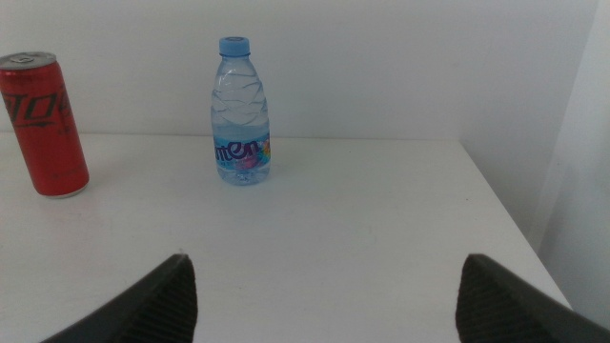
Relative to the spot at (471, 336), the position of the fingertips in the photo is higher.
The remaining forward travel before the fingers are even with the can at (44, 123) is 330mm.
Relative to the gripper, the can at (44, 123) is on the left.
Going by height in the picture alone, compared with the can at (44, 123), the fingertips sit lower.
